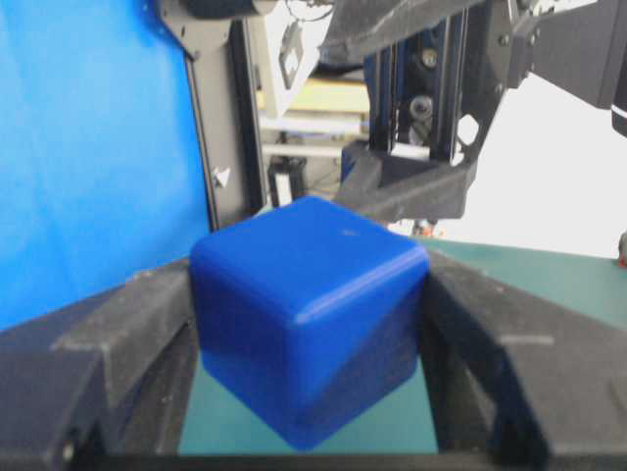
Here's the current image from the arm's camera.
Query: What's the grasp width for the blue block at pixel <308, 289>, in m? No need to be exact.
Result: 0.05 m
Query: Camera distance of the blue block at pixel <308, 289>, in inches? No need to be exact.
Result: 5 in
